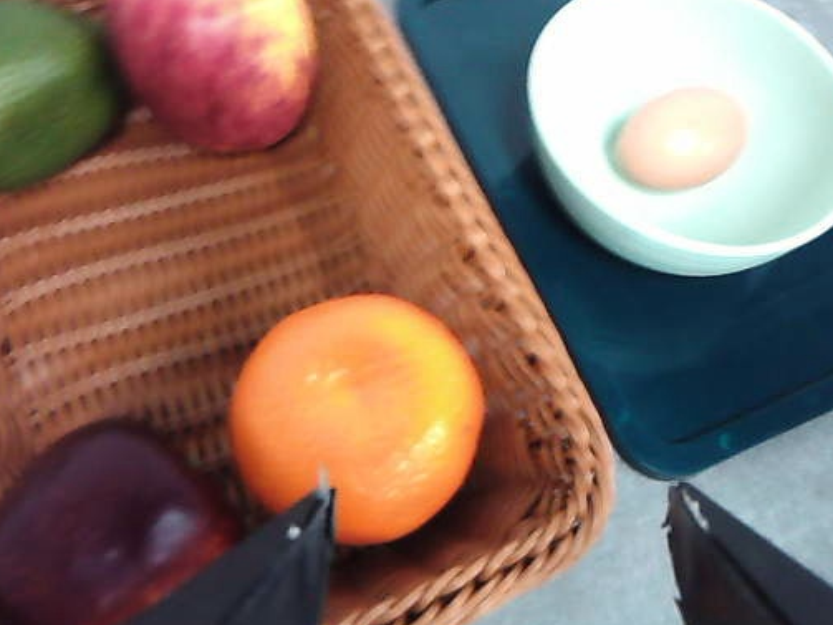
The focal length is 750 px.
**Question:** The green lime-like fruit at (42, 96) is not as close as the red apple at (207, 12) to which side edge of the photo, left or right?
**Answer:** Right.

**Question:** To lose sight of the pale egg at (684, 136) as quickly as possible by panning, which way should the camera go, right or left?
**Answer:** Left.

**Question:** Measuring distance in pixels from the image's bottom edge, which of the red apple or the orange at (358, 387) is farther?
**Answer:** The red apple.

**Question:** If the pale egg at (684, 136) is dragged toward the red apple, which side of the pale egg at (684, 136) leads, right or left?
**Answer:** Left.

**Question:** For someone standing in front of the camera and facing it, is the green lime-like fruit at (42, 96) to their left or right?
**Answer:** Right.

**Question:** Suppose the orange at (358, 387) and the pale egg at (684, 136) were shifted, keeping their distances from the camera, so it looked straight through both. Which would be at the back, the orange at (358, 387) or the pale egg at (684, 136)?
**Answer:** The pale egg.

